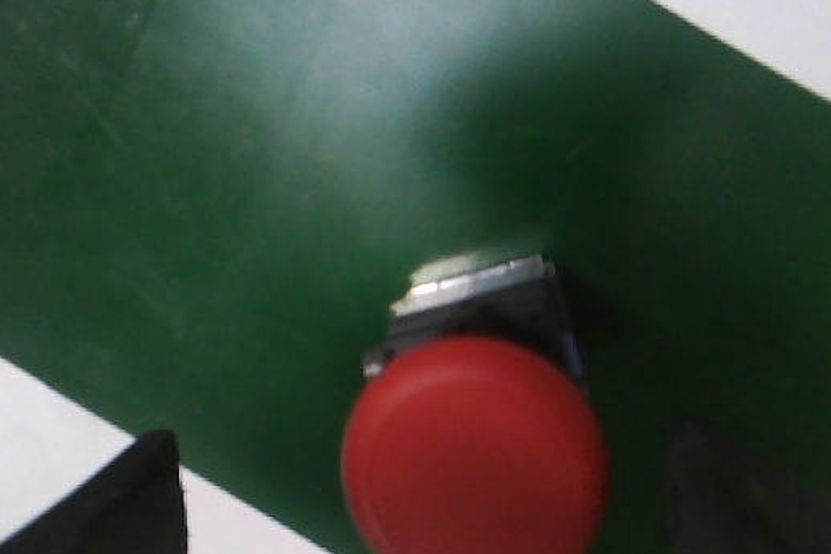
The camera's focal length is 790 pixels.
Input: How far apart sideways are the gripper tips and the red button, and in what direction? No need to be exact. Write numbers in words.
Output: five millimetres to the right
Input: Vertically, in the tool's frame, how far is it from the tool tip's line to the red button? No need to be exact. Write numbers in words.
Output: four millimetres up
